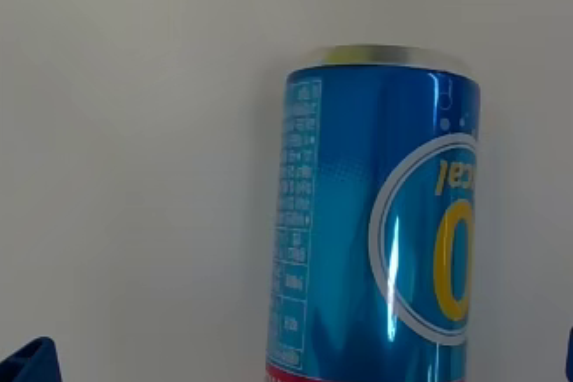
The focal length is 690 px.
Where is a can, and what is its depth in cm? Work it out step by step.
Location: (365, 356)
Endpoints: (269, 326), (464, 337)
Span in pixels = √((464 - 269)² + (337 - 326)²) = 195 px
Real span ≈ 4.9 cm
Distance = focal length · real span / span in pixels = 690 · 4.9 / 195 = 17.3 cm
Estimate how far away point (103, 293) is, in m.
0.205
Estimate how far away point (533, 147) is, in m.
0.209
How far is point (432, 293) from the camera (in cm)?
16.3
